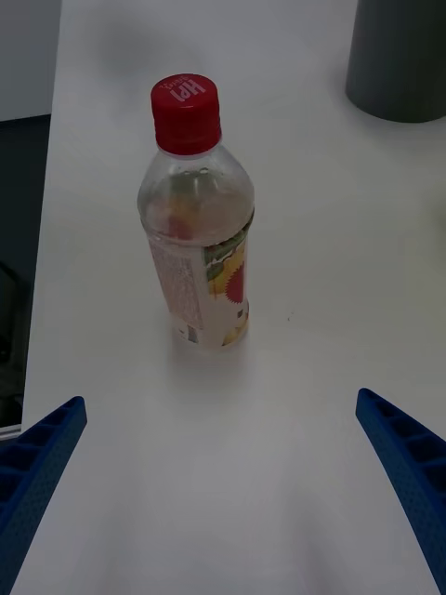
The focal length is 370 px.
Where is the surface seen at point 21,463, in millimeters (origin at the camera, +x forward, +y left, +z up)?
(109, 60, -49)

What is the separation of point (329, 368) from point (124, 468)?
0.175m

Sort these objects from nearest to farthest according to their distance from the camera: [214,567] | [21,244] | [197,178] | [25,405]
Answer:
[197,178]
[214,567]
[25,405]
[21,244]

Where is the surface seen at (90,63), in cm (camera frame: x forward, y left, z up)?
(58.4, 20.8, 38.3)

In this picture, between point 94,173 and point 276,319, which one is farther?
point 94,173

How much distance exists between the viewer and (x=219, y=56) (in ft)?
1.949

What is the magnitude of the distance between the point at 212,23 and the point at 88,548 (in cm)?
79.8

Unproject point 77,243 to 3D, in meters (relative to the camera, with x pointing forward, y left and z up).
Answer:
(0.374, 0.145, 0.059)

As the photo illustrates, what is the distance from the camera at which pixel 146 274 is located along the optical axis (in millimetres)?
350

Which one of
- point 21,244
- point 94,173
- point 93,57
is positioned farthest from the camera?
point 21,244

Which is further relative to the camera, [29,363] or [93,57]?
[93,57]

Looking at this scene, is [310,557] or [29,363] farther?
[29,363]

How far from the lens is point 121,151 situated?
0.456 m

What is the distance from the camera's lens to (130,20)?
2.192 ft

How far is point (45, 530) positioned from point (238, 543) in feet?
0.415

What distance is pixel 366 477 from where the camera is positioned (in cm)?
25.5

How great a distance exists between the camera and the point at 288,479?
254 millimetres

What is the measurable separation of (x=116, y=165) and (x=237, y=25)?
0.432 m

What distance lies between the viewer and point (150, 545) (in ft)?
0.760

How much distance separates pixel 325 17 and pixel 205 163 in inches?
27.55

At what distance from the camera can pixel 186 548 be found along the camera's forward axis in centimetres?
23.1

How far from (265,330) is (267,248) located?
9.4cm

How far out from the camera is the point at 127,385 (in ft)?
0.953
